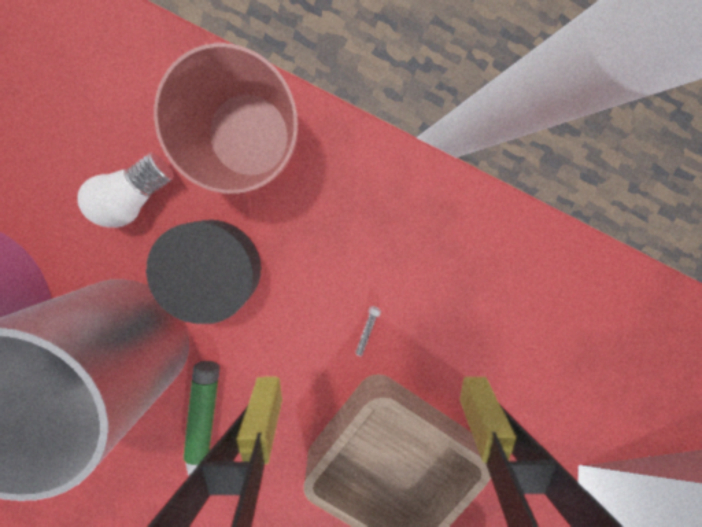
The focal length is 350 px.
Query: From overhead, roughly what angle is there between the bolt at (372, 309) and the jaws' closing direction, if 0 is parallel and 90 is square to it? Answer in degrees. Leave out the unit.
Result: 71
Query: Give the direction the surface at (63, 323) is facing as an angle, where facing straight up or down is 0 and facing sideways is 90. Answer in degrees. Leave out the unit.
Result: 90
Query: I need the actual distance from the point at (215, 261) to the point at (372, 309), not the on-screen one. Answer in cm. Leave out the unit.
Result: 9.4
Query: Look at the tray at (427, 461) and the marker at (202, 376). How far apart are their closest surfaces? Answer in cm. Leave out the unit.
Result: 6.3
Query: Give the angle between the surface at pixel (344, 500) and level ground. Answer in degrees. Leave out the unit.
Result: 90
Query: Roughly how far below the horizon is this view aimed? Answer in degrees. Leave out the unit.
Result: 79
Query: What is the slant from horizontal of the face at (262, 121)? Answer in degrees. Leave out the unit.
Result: 0
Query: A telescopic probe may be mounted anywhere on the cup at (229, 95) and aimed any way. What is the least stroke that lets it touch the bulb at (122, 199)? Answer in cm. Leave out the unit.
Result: 1.9
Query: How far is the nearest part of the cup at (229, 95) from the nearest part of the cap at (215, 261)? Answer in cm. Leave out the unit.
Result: 2.2
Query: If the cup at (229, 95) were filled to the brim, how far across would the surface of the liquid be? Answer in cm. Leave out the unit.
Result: 6.0
